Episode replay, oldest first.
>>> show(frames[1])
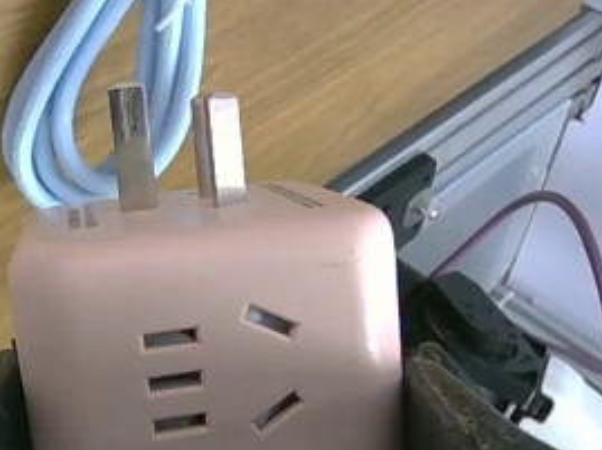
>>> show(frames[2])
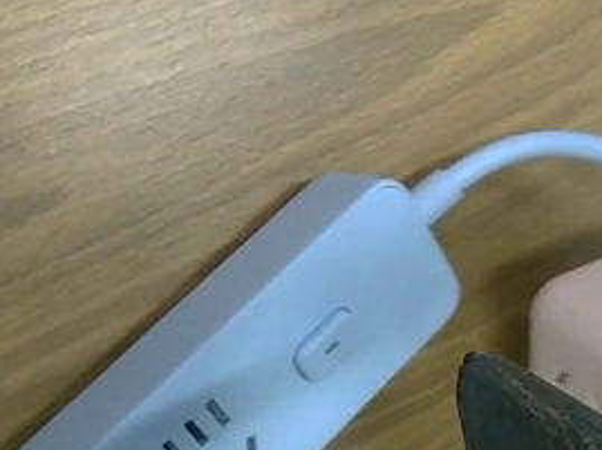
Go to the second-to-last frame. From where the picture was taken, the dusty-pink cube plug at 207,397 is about 12.2 cm away.
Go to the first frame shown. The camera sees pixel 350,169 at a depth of 49.6 cm.
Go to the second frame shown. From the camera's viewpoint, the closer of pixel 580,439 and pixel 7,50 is pixel 580,439.
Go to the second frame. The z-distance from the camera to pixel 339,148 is 23.6 cm.
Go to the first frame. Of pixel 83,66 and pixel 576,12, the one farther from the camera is pixel 576,12.
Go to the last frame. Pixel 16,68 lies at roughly 20.0 cm from the camera.
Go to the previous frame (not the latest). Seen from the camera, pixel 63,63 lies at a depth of 27.2 cm.
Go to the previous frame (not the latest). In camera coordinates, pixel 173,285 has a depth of 11.8 cm.
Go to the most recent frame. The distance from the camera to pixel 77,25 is 20.6 cm.
